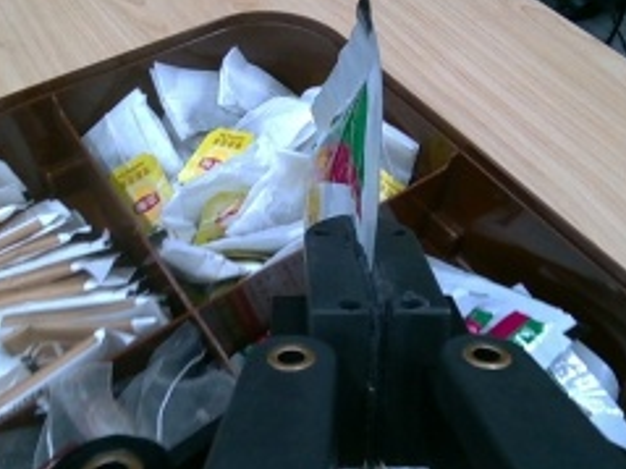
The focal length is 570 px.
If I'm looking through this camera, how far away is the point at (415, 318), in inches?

3.0 inches.

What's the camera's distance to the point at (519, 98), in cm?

34.5 centimetres.

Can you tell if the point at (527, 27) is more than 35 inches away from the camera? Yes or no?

No.

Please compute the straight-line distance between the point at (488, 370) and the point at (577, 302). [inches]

6.6 inches.

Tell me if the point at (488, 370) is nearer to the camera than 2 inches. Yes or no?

No.

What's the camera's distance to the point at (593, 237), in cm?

28.5 centimetres.

